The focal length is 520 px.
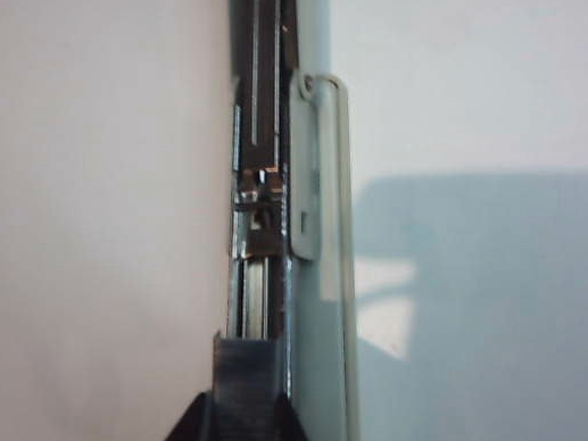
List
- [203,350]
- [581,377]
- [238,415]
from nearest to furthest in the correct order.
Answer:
[238,415], [581,377], [203,350]

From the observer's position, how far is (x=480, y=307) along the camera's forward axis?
0.142 meters

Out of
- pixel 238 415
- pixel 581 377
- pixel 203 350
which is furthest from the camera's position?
pixel 203 350

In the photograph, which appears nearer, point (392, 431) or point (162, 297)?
point (392, 431)

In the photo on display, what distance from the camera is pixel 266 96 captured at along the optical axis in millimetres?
135

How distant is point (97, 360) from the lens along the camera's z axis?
0.173m

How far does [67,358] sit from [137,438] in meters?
0.037

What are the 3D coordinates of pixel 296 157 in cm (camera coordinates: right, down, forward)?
(0.1, -1.7, 13.7)

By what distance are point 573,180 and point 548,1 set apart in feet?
0.175

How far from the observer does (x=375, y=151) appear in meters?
0.157

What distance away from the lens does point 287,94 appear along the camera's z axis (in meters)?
0.136

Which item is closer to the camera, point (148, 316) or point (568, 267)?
point (568, 267)

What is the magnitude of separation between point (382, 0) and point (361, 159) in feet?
0.172

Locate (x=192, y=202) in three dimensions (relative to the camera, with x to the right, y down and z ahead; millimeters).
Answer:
(-34, -6, 172)

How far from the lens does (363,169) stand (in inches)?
6.18

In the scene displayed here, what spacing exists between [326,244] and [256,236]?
27mm

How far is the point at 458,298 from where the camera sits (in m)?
0.144

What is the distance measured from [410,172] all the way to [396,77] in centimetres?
3.0

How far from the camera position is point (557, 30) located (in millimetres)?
147

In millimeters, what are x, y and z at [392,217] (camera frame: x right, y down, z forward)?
(29, -1, 152)

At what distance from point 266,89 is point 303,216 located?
0.035 metres

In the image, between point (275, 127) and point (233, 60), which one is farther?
point (233, 60)

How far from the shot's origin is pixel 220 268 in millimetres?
165
